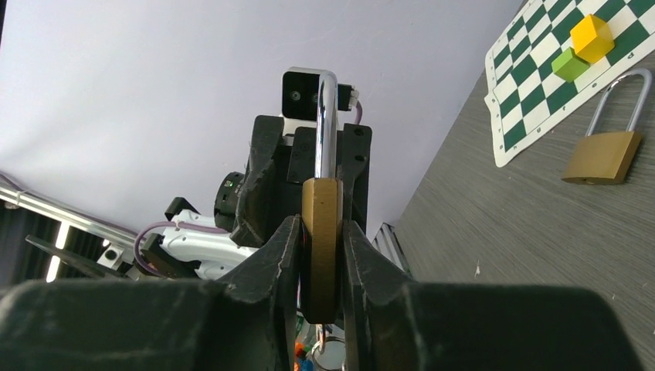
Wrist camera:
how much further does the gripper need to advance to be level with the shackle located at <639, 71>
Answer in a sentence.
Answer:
Counting only the direction the gripper points, the shackle located at <639, 71> is ahead of the jaw tips by 7.5 inches.
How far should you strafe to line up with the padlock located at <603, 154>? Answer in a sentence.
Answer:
Seen from the wrist camera, the padlock located at <603, 154> is offset from the fingertips by 9.7 inches to the right.
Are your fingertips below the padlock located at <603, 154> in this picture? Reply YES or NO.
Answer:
YES.
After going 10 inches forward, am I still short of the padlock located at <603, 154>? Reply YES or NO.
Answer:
NO
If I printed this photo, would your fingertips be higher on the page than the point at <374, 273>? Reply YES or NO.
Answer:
YES.
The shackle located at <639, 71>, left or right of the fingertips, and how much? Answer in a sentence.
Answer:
Centering the tool tip on the shackle located at <639, 71> calls for a sideways translation of 11.2 inches to the right.
